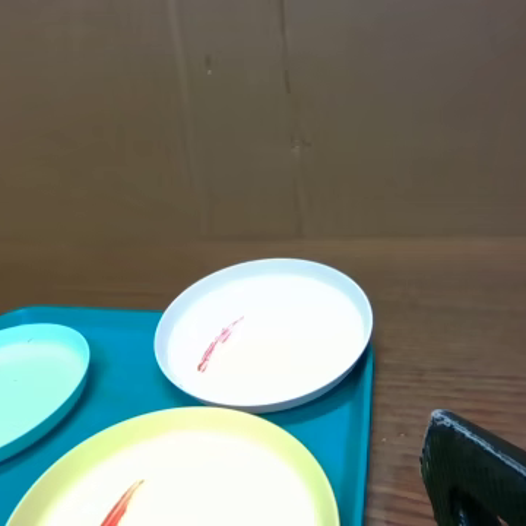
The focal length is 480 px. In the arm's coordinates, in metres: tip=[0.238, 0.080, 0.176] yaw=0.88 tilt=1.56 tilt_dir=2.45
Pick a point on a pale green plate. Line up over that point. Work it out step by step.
Pale green plate: at (184, 475)
Spot straight below the gripper: below the image
Error right in the image ~ -0.037 m
Error up in the image ~ 0.147 m
Image right, in the arm's axes = (cos(yaw), sin(yaw)) = (cos(0.88), sin(0.88)) = (0.637, 0.771)
Image up, in the arm's axes = (-sin(yaw), cos(yaw)) = (-0.771, 0.637)
Move = error right * image right + error up * image up = -0.037 * (0.637, 0.771) + 0.147 * (-0.771, 0.637) = (-0.137, 0.065) m
Target = tip + move = (0.238, 0.080) + (-0.137, 0.065) = (0.101, 0.145) m
Distance to move = sqrt((-0.137)**2 + 0.065**2) = 0.152 m
Lined up before moving (within 0.02 m)? 0.152 >= 0.02, so no
